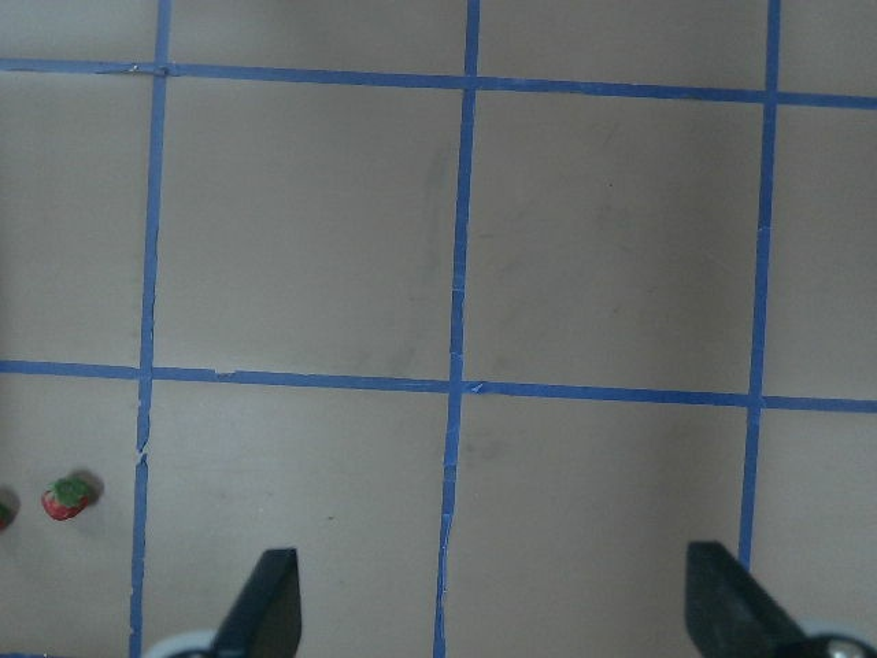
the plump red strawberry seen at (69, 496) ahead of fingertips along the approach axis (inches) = 12
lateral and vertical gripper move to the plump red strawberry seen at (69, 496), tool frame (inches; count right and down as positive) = -12, 4
